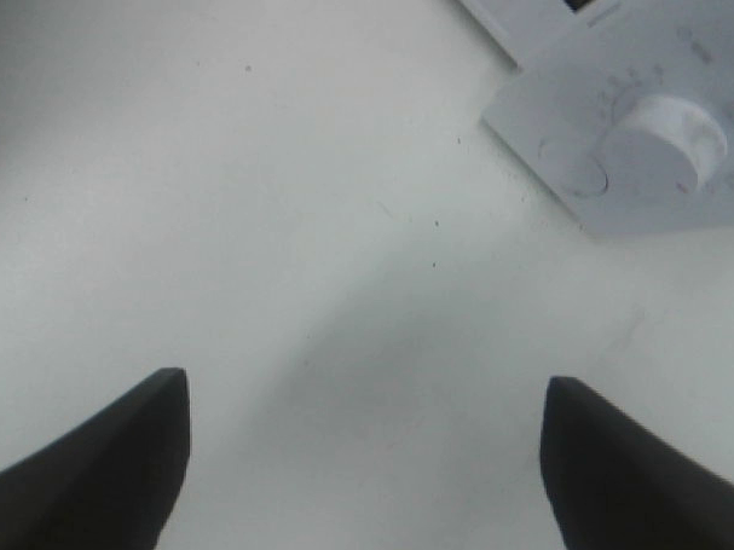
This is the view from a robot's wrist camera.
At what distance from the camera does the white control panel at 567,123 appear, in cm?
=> Depth: 24.2 centimeters.
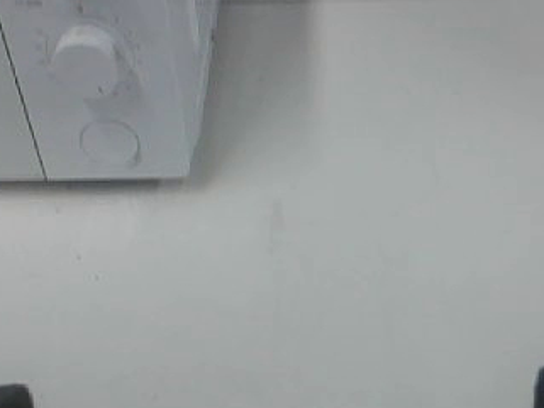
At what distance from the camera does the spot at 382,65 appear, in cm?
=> Depth: 64.6 centimeters.
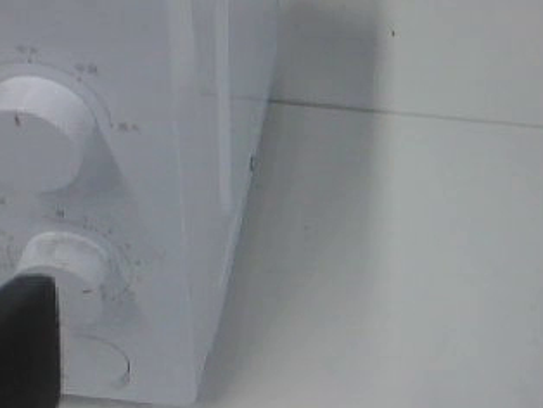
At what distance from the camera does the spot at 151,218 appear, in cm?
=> Depth: 32.6 centimeters.
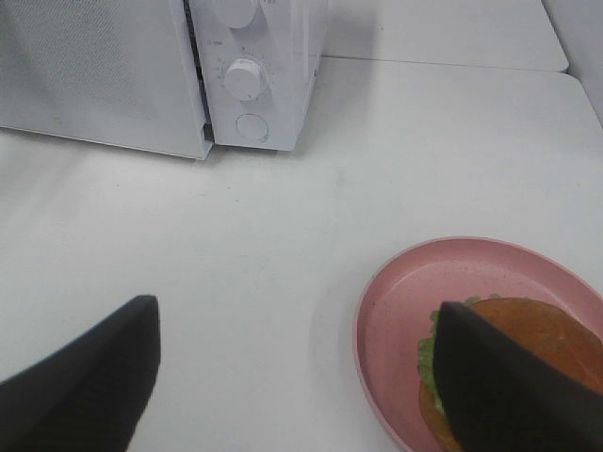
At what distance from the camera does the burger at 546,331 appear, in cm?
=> Depth: 27.6 centimeters.
